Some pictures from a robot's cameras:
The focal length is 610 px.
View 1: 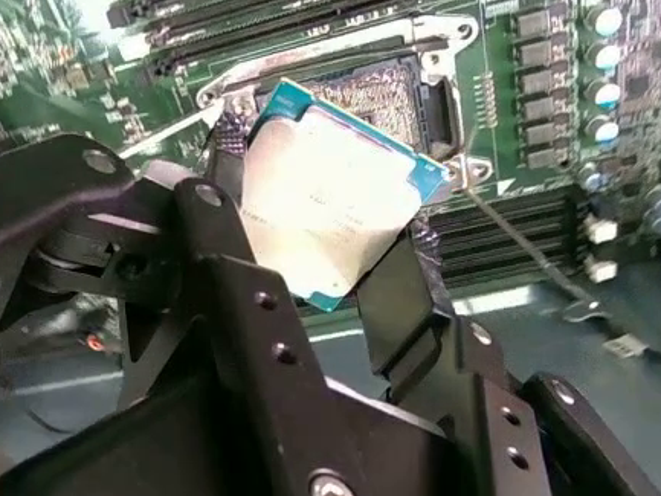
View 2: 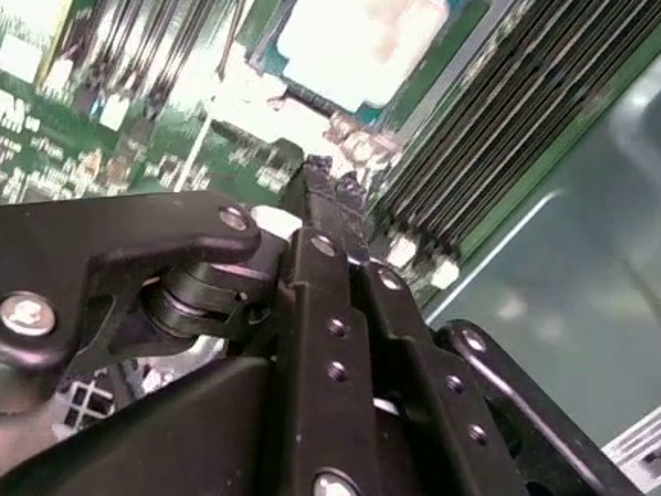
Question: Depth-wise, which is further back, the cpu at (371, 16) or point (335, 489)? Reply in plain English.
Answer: The cpu at (371, 16) is further away.

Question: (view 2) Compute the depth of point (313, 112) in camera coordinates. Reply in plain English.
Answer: Approximately 21.0 centimetres.

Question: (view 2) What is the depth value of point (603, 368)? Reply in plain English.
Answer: Estimated at 17.6 centimetres.

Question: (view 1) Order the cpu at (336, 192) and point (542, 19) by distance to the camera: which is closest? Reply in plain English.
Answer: The cpu at (336, 192) is in front.

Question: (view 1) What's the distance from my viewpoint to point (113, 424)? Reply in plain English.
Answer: Estimated at 6.5 centimetres.

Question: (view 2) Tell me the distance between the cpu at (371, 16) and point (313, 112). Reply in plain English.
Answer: Looks like 3.7 centimetres.

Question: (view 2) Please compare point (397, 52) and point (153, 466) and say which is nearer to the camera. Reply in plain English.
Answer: Point (153, 466).

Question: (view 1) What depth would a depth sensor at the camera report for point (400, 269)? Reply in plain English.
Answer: Close to 14.8 centimetres.

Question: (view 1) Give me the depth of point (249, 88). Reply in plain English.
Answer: Close to 21.8 centimetres.

